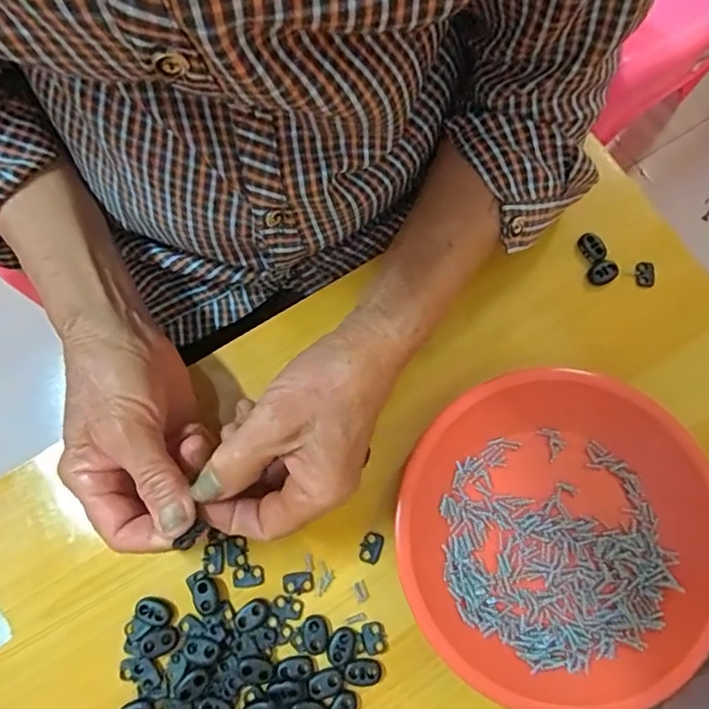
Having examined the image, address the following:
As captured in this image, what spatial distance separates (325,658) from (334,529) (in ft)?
0.24

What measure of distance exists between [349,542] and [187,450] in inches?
4.62

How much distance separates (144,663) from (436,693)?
0.17 meters

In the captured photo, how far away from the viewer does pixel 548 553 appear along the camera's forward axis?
13.02 inches

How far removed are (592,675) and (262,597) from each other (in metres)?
0.20

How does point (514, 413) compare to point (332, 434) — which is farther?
point (514, 413)

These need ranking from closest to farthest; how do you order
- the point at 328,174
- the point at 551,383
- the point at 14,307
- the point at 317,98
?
the point at 317,98
the point at 328,174
the point at 551,383
the point at 14,307

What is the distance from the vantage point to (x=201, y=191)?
32.1 cm

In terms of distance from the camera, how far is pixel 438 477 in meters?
0.34

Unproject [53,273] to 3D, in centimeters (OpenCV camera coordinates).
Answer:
(-17.1, -4.6, 32.1)

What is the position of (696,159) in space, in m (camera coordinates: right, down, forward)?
(0.625, -0.353, 1.006)

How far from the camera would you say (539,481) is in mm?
348

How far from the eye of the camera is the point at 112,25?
193 mm

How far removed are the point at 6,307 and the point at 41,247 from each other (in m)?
0.87

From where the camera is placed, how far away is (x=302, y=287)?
397mm

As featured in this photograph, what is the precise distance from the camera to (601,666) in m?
0.31

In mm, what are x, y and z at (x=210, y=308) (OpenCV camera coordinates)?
(-105, -33, 410)

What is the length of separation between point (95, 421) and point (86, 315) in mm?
63

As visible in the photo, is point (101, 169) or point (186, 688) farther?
point (101, 169)

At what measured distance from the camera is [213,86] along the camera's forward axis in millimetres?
221

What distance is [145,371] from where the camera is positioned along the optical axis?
0.29 metres

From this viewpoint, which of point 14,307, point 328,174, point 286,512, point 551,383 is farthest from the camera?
point 14,307

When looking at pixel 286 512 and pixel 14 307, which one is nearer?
pixel 286 512
